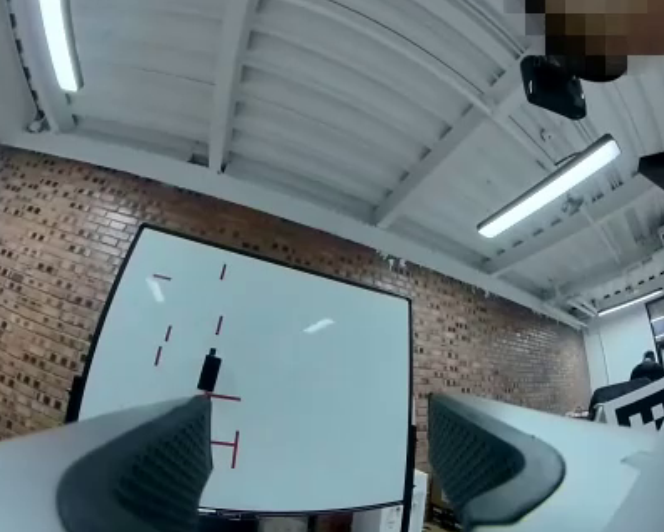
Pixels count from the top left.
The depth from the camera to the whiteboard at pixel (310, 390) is 0.82 m.
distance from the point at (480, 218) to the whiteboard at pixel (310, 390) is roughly 2.45 m
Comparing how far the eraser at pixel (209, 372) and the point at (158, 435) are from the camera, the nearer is the point at (158, 435).
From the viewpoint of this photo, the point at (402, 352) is 1.04 m away.
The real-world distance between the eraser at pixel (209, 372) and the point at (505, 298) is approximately 3.45 m.
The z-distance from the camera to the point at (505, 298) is 2.91 m.
